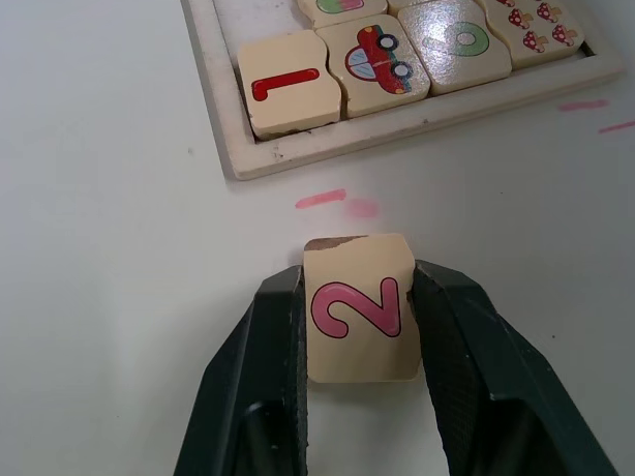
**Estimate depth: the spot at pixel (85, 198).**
It's 0.117 meters away.

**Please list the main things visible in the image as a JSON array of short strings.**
["gripper fingers", "numbered block", "tray of picture and number tiles", "white surface", "pink marks"]

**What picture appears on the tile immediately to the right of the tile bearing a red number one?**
A red vehicle with blue wheels

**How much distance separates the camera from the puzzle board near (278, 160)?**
The depth is 0.118 meters.

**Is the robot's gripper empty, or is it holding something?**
The gripper is holding a block between its two fingers.

